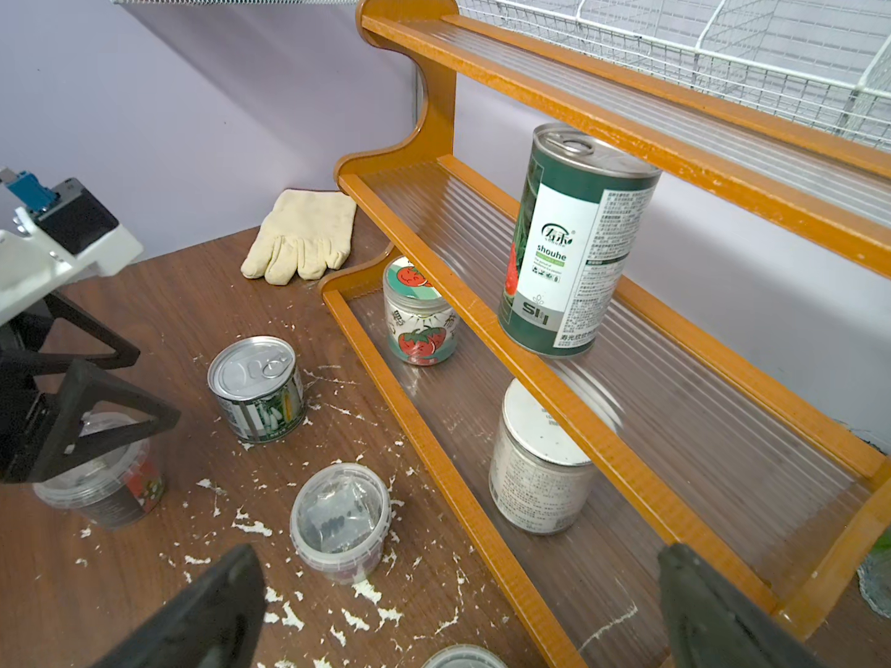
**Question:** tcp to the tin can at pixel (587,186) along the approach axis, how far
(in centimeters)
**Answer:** 15.8 cm

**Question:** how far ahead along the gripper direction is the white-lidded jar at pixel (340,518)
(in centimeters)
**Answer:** 14.8 cm

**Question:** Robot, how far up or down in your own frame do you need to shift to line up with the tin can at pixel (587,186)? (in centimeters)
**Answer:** 5.6 cm up

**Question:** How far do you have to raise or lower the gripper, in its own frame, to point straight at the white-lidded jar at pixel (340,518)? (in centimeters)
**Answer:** 15.5 cm down

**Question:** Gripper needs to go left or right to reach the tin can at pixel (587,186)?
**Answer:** right

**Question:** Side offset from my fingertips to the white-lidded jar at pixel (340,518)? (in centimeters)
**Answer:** 8.5 cm to the left

